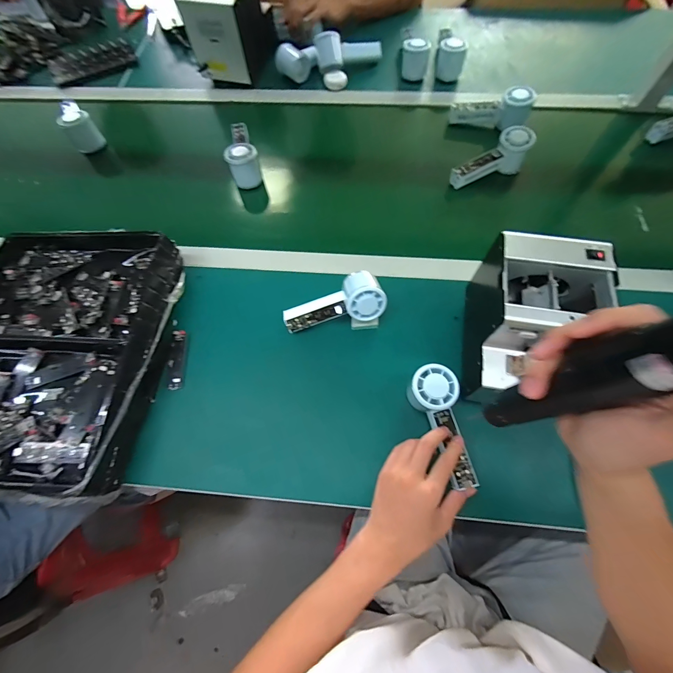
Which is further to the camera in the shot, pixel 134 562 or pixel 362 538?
pixel 134 562

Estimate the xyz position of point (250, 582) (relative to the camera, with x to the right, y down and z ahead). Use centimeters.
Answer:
(-27.0, 77.5, 104.0)

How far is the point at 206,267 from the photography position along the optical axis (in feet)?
1.814

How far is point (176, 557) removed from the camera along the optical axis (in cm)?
102.1

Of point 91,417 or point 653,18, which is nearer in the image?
point 91,417

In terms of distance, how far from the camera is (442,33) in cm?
76.2

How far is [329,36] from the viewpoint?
28.30 inches

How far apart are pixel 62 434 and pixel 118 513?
2.527ft

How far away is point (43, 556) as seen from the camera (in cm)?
62.8

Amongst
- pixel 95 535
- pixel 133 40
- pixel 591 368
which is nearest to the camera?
pixel 591 368

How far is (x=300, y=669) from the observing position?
31.8 cm

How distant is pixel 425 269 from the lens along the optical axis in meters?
0.540

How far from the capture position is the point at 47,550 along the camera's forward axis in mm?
622

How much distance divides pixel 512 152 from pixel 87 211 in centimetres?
194.2

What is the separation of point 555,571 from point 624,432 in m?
0.537

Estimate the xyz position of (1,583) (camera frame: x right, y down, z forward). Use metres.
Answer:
(-0.591, 0.436, 0.582)

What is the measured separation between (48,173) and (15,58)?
0.902 m

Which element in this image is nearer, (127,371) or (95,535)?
(127,371)

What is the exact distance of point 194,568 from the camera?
102.3 centimetres

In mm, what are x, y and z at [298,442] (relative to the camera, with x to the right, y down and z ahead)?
(-59, 164, 510)

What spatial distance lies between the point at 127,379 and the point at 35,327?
0.596ft

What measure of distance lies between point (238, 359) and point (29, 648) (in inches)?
47.95

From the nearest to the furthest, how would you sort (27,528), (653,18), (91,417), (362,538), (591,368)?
(591,368) → (362,538) → (91,417) → (27,528) → (653,18)
